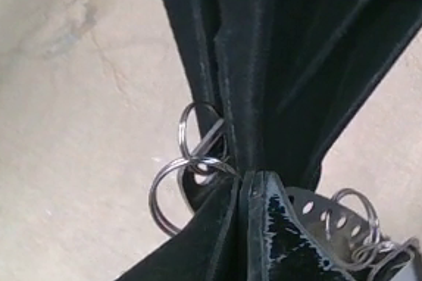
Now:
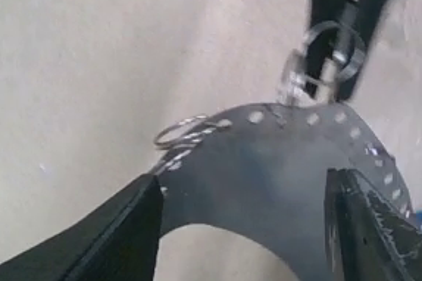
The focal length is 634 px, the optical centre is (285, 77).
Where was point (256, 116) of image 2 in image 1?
moved
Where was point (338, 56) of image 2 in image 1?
moved
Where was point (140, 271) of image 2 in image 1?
on the gripper
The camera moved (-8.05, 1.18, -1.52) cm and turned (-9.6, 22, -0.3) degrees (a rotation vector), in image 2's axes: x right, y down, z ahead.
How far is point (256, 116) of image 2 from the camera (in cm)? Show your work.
Match in image 1: it moved, so can't triangulate
Depth ~ 17.6 cm
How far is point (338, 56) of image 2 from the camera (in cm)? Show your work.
Match in image 1: it moved, so can't triangulate
Depth ~ 17.5 cm
